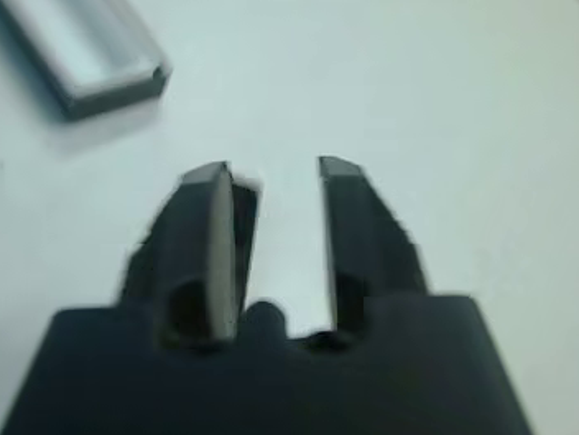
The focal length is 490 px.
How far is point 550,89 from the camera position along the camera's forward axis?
1.387ft

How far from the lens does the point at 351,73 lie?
12.44 inches

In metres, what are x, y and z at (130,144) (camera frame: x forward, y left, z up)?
(0.223, 0.074, 0.034)

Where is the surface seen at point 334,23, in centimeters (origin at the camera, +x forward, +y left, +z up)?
(33.3, -3.1, 13.4)

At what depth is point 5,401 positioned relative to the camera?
6.37 inches

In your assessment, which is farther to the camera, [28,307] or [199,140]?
[199,140]

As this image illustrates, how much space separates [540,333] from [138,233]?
0.23m

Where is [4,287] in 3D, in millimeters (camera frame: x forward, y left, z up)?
(175, 103, -25)

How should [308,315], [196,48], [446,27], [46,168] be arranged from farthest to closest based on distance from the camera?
1. [446,27]
2. [196,48]
3. [308,315]
4. [46,168]

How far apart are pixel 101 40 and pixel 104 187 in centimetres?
6.8

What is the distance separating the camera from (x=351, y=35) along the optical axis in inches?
13.18

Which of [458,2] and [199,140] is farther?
[458,2]

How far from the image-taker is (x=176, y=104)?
0.24 metres

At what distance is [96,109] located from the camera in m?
0.21

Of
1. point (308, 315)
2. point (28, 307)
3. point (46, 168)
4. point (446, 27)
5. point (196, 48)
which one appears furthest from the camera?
point (446, 27)

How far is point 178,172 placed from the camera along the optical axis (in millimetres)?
227

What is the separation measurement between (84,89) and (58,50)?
0.94 inches

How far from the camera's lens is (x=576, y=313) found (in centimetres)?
30.8

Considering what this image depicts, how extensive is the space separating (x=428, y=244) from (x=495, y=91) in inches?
6.92

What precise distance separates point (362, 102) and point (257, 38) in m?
0.08

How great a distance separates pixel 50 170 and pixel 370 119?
0.19 meters

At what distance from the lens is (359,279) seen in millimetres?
77

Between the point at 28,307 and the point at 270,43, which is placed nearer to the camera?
the point at 28,307
